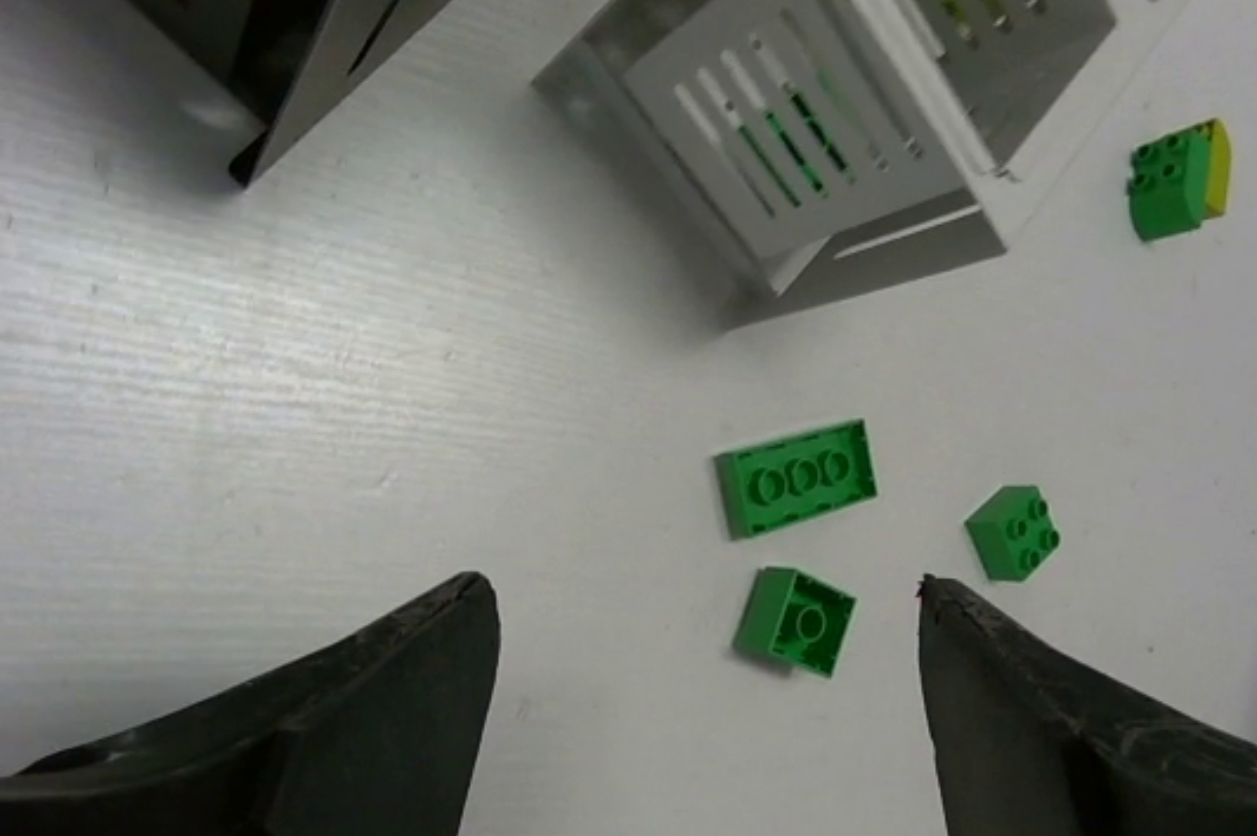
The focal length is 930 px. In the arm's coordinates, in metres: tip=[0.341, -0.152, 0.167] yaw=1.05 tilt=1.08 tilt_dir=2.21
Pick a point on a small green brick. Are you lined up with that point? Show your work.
Small green brick: pixel (1017, 537)
Where the gripper would land if lowered straight down: (407, 571)
Gap right in the image ≈ 0.249 m
Gap up in the image ≈ 0.012 m
Image right, in the arm's axes = (cos(yaw), sin(yaw)) = (cos(1.05), sin(1.05)) = (0.498, 0.867)
Image up, in the arm's axes = (-sin(yaw), cos(yaw)) = (-0.867, 0.498)
Move = gap right × image right + gap up × image up = 0.249 × (0.498, 0.867) + 0.012 × (-0.867, 0.498) = (0.114, 0.222) m
Goal = tip + move = (0.341, -0.152) + (0.114, 0.222) = (0.455, 0.070) m
Distance to move = √(0.114² + 0.222²) = 0.250 m
Lined up (within 0.02 m)? 0.250 ≥ 0.02, so no
